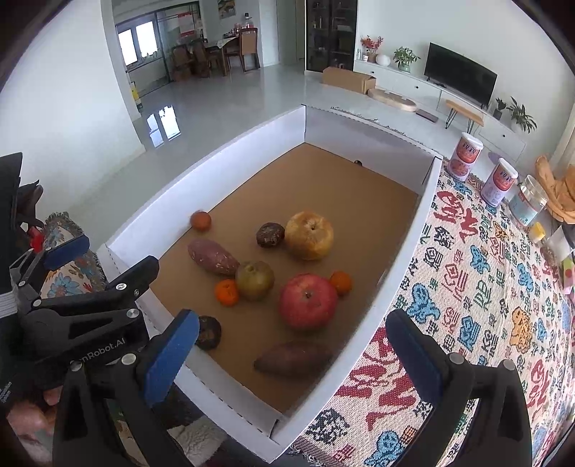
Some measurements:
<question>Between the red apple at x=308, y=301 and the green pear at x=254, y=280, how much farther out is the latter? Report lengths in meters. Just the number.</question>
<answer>0.033</answer>
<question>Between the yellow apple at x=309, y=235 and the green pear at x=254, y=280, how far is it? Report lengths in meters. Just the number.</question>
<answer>0.087</answer>
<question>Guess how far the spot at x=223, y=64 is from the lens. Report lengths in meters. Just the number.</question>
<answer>2.707</answer>
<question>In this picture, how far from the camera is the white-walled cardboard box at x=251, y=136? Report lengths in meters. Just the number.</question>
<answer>0.334</answer>
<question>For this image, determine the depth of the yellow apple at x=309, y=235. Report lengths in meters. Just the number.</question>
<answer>0.273</answer>
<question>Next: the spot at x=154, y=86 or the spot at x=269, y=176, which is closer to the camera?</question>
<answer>spot at x=269, y=176</answer>
